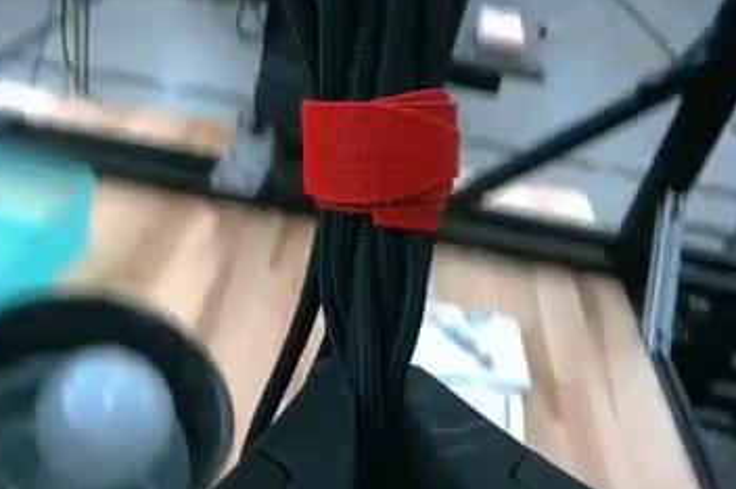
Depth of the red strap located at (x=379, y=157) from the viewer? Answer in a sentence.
The camera depth at the red strap located at (x=379, y=157) is 88 mm.
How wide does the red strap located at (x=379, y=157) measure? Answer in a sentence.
The red strap located at (x=379, y=157) is approximately 21 mm in width.
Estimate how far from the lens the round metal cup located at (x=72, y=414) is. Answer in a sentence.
By my estimate, the round metal cup located at (x=72, y=414) is 259 mm from the camera.
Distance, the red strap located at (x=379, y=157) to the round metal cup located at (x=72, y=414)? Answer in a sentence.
The real-world distance between the red strap located at (x=379, y=157) and the round metal cup located at (x=72, y=414) is approximately 210 mm.
